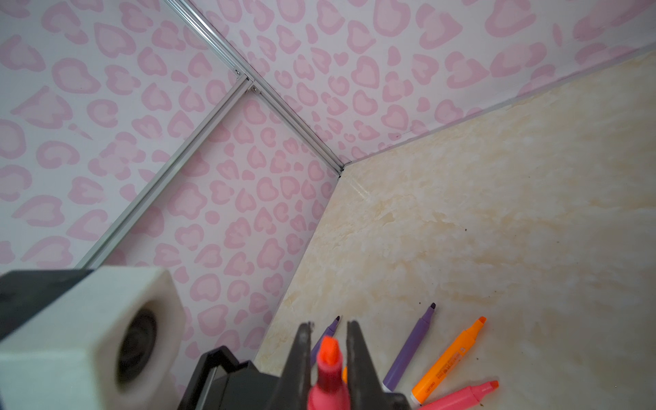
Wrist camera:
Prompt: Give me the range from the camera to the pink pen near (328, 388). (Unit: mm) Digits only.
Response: 74

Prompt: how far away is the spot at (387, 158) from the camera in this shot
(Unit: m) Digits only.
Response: 0.626

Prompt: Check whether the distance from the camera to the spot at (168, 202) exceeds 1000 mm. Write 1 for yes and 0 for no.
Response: 0

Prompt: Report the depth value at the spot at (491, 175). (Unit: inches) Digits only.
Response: 14.5

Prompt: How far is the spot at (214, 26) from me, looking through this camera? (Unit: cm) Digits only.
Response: 62.7

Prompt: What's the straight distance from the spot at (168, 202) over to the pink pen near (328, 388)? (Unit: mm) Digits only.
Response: 627

